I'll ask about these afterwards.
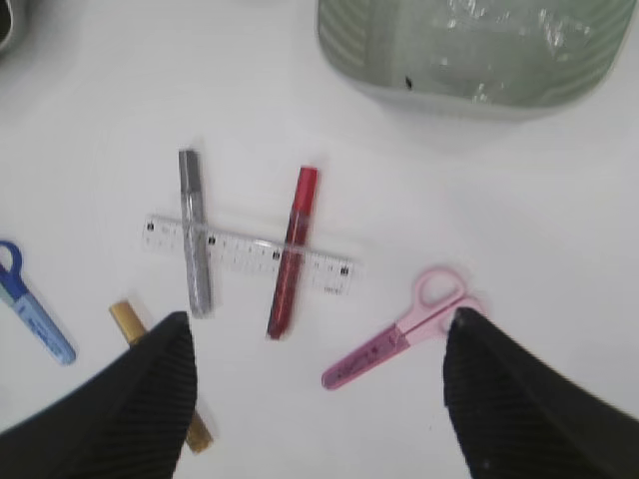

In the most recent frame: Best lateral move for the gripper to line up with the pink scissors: right.
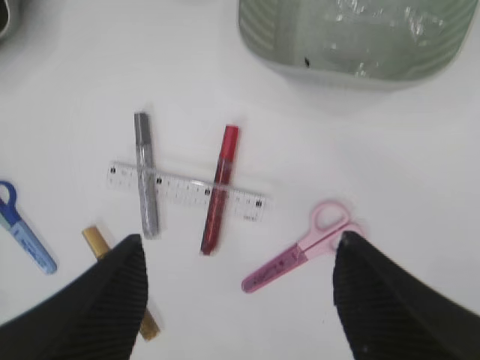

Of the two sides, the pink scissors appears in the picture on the right.
